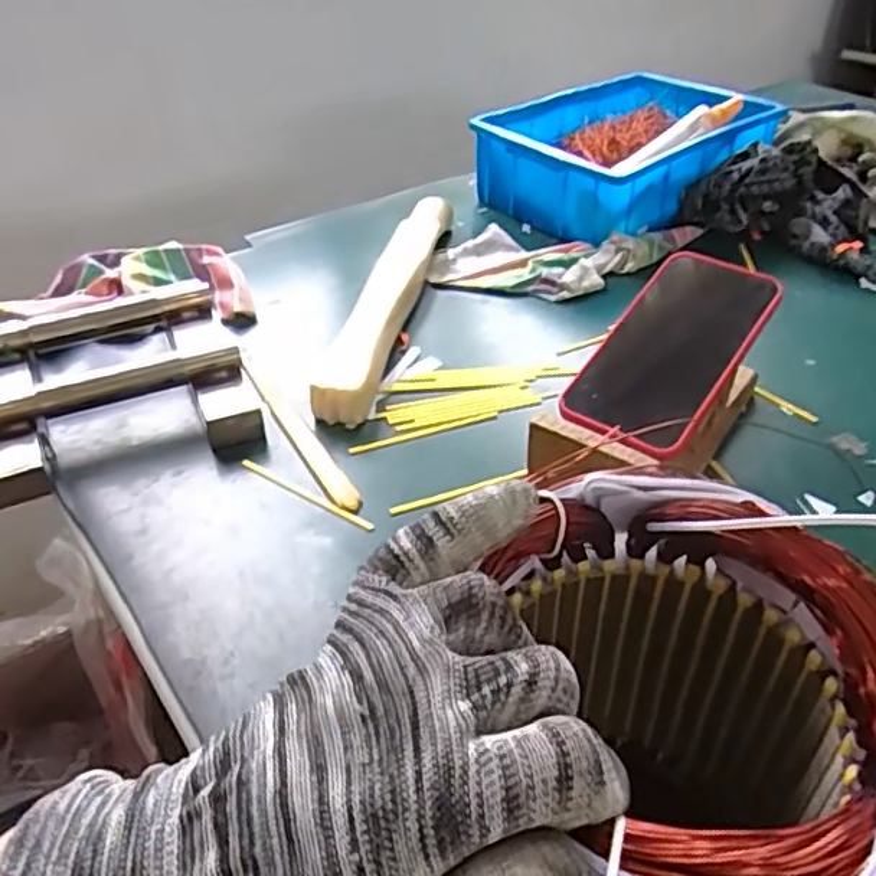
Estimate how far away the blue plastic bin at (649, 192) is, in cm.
85.6
